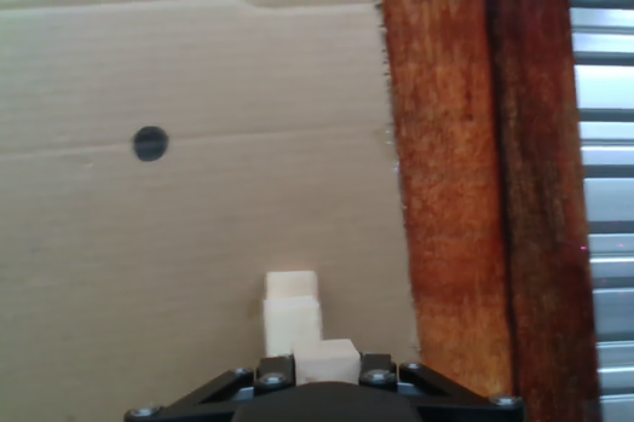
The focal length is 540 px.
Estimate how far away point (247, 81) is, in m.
0.348
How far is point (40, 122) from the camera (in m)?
0.334
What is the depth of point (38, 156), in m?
0.334
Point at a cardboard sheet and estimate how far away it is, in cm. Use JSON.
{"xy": [111, 249], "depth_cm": 34.0}
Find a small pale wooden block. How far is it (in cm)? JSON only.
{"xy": [292, 306], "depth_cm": 28.2}
